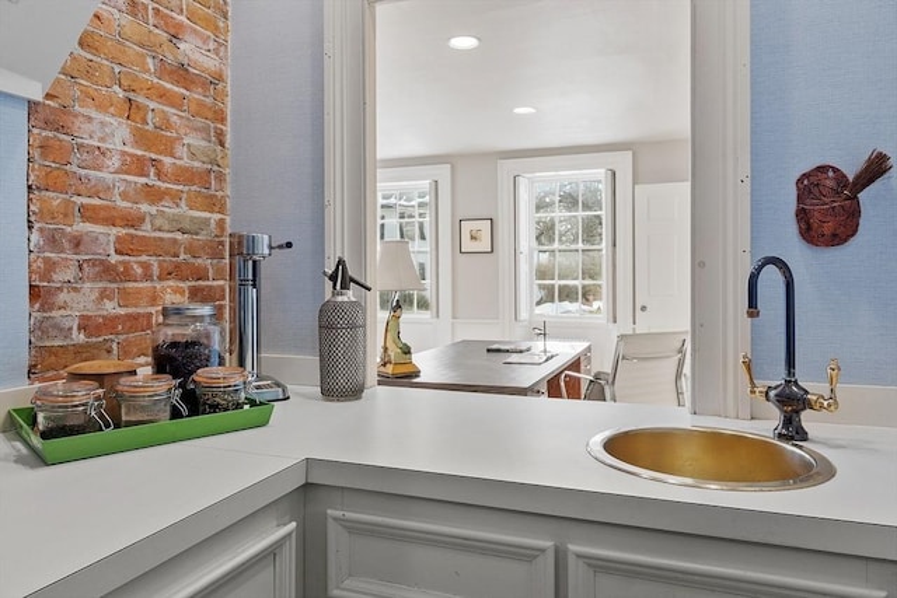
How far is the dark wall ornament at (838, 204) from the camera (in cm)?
128.6
